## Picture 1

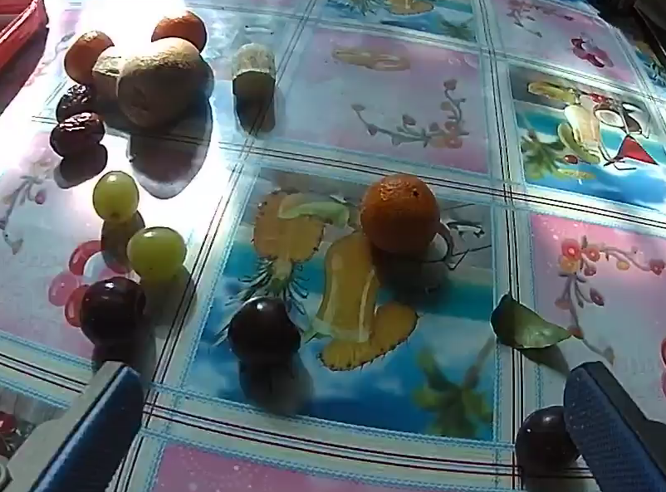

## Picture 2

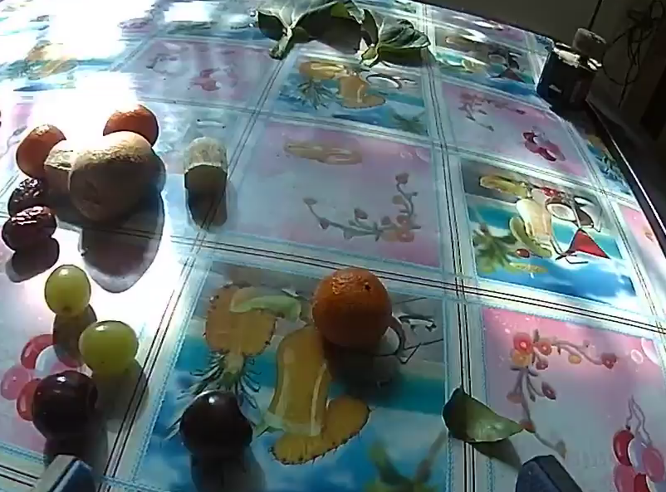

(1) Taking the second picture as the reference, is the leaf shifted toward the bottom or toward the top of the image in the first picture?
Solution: toward the top
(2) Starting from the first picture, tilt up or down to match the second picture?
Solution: up
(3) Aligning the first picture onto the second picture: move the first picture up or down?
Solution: down
